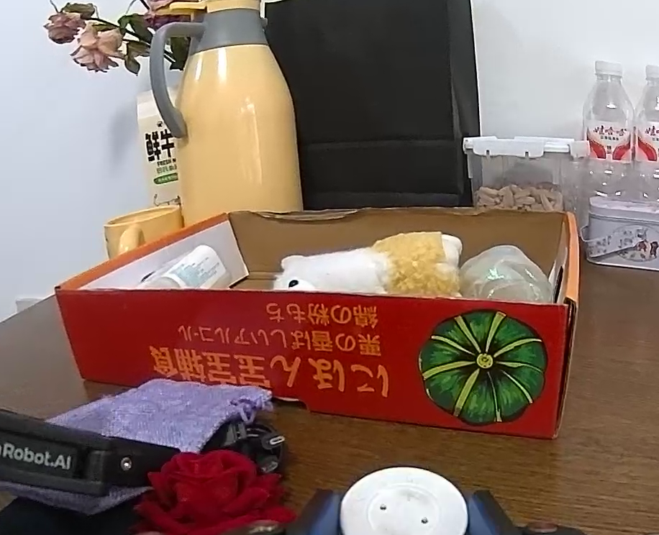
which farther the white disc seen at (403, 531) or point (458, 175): point (458, 175)
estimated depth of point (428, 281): 0.310 m
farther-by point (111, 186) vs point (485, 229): 0.580 m
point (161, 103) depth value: 0.529 m
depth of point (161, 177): 0.702 m
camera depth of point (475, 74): 0.624 m
